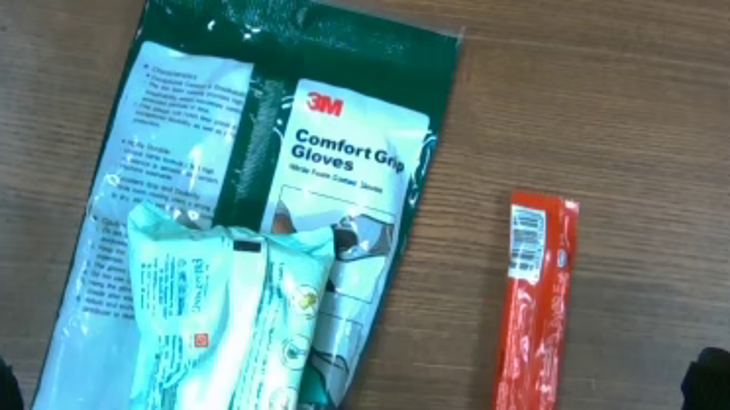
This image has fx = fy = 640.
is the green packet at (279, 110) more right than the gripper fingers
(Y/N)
N.
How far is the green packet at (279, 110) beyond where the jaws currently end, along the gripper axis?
18 cm.
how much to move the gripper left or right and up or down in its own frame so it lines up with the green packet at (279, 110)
3 cm left, 3 cm down.
